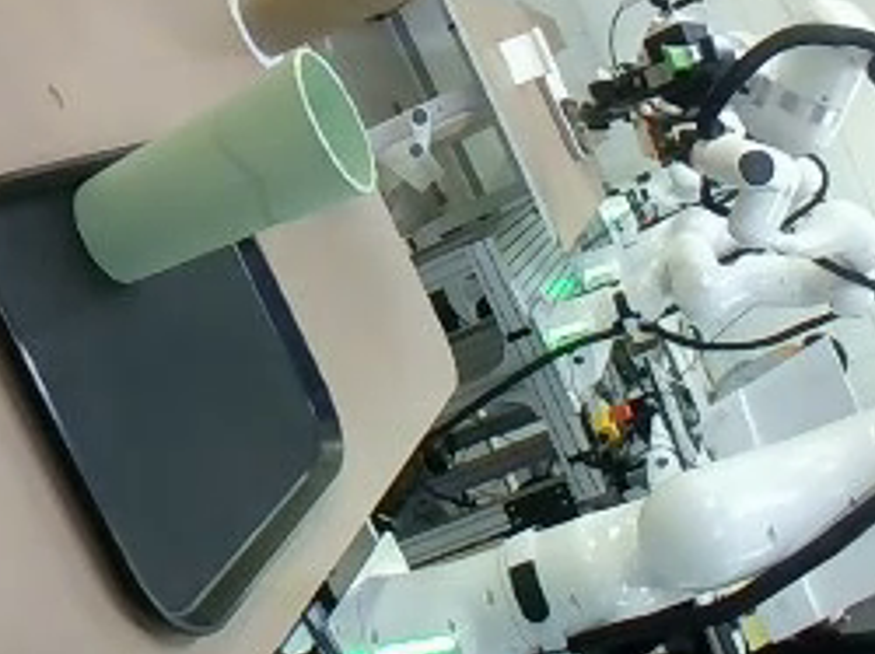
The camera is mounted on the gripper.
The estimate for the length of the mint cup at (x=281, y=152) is 17.0 centimetres.
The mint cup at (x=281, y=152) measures 7.0 centimetres across.
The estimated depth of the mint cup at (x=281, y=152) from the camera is 64.6 centimetres.
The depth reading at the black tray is 74.2 centimetres.
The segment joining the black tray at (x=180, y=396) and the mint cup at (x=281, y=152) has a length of 17.4 centimetres.
